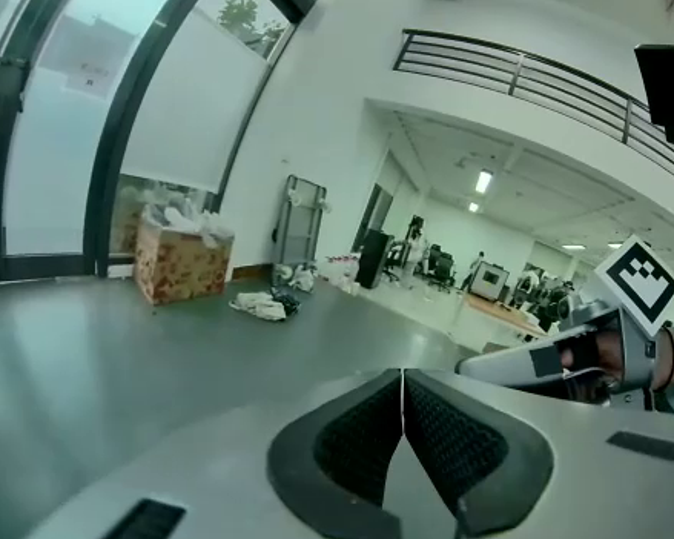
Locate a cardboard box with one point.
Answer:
(180, 263)

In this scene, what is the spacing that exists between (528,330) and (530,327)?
12.6cm

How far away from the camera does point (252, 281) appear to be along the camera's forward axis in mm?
2431

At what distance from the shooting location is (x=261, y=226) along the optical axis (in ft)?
7.697

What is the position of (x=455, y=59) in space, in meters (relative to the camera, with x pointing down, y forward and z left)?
(-2.856, 2.140, -1.399)

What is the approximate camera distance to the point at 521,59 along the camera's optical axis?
1717mm

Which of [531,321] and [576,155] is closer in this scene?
[576,155]

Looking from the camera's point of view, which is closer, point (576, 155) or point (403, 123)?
point (576, 155)

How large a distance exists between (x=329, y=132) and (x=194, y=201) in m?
1.613

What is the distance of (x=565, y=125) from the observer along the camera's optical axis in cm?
152.4

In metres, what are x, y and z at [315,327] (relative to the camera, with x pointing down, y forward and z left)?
(0.492, 1.980, 0.189)

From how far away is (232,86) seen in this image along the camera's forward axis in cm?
163.1

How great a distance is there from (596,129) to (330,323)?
3737 millimetres

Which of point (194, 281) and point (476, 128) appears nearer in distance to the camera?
point (194, 281)

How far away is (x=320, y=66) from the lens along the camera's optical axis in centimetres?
188.4

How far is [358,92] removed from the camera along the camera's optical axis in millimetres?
2500

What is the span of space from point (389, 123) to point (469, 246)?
13.396 ft

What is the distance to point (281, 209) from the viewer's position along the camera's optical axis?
94.42 inches
